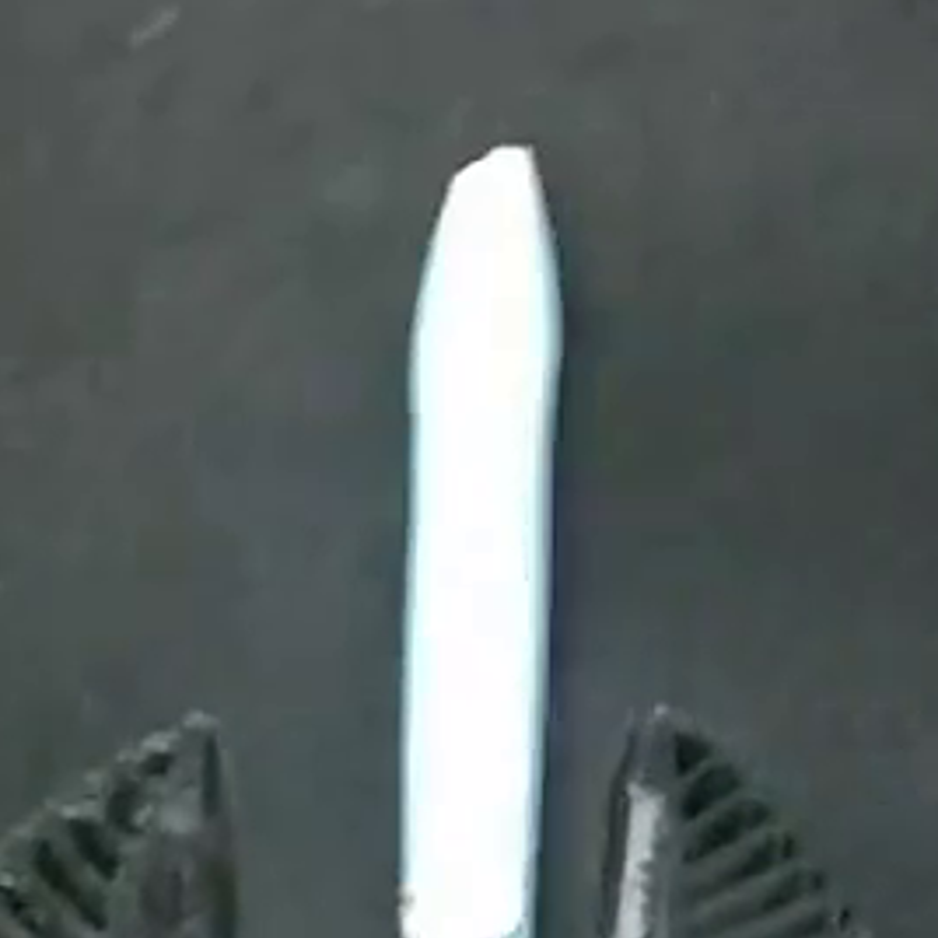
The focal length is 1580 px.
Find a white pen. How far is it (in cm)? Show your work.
Pixel: (488, 316)
Opposite edges: (403, 781), (536, 787)
Size in the image = √((536 - 403)² + (787 - 781)²) = 133 px
Real size ≈ 1.4 cm
Depth = focal length × real size / size in the image = 1580 × 1.4 / 133 = 16.6 cm
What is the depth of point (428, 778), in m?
0.165
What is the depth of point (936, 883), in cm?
17.0
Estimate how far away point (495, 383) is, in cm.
15.6
